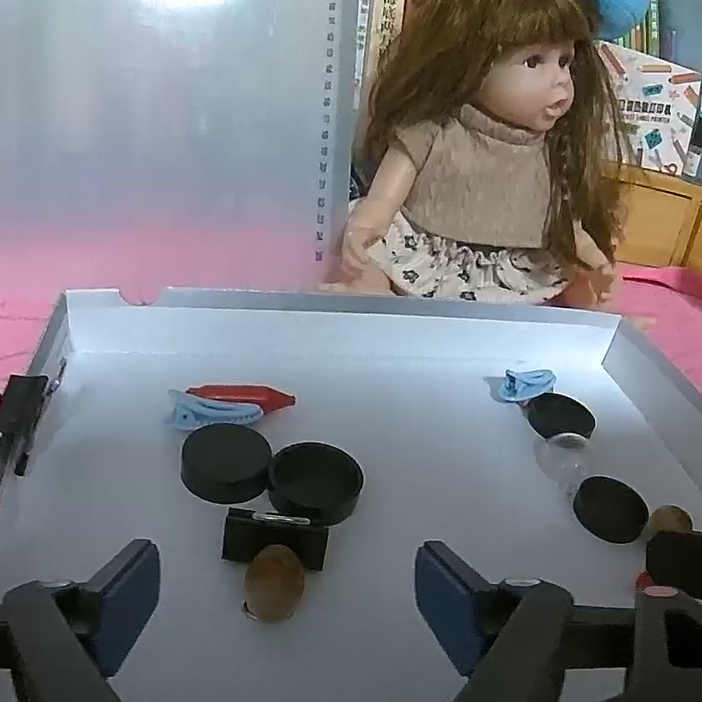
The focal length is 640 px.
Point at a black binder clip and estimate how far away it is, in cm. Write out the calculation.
Location: (273, 534)
Opposite edges: (222, 533), (326, 546)
Size in the image = √((326 − 222)² + (546 − 533)²) = 105 px
Real size ≈ 3.3 cm
Distance = focal length × real size ÷ size in the image = 640 × 3.3 ÷ 105 = 20.1 cm
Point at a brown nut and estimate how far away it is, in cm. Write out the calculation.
Location: (273, 585)
Opposite edges: (274, 545), (274, 623)
Size in the image = 623 − 545 = 78 px
Real size ≈ 2.4 cm
Distance = focal length × real size ÷ size in the image = 640 × 2.4 ÷ 78 = 19.7 cm
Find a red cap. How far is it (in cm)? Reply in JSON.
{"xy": [248, 398], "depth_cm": 26.3}
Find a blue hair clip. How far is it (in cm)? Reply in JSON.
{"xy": [209, 410], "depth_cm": 24.7}
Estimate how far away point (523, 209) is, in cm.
36.3
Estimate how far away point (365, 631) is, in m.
0.19
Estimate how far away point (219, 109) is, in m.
0.34
